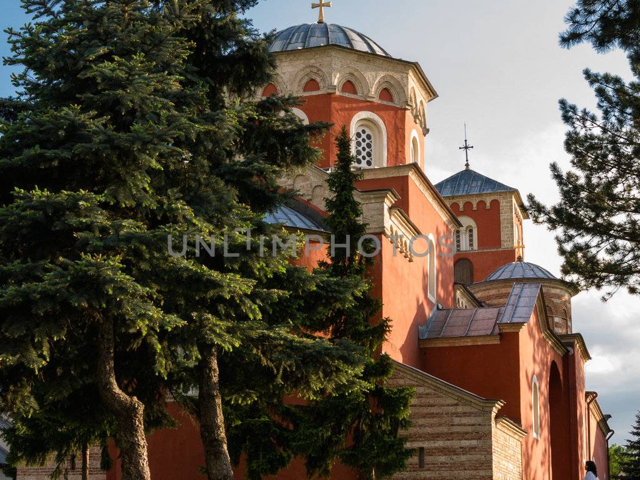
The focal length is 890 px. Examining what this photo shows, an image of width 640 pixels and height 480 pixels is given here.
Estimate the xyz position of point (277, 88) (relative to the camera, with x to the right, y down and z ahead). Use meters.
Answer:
(-1.14, -4.04, 23.74)

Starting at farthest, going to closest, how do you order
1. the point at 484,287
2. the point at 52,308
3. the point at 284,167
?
the point at 484,287
the point at 284,167
the point at 52,308

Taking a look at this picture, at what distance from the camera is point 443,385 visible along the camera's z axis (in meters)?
20.1

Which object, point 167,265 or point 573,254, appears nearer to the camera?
point 167,265

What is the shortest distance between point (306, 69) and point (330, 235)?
7423 millimetres

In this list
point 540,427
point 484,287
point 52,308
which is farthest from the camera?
point 484,287

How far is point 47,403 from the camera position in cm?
1187

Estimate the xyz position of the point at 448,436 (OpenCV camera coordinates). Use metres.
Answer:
(2.86, 4.38, 19.83)

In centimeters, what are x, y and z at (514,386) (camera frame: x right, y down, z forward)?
(499, 378, 2288)

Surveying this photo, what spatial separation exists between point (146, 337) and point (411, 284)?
13890 mm

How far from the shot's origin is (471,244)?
38.5 metres

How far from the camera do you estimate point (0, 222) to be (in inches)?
380

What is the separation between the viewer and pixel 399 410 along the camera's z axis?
16.9m

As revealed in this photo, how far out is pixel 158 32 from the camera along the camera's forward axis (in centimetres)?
1048

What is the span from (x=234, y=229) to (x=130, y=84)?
204cm

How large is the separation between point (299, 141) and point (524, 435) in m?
13.1

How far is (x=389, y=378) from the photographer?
1982 cm

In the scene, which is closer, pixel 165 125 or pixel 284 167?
pixel 165 125

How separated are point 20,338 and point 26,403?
8.03ft

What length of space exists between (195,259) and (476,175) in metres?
31.0

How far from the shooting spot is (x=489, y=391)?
75.7 feet

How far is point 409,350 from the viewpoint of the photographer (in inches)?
893

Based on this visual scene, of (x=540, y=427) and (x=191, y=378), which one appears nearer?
(x=191, y=378)
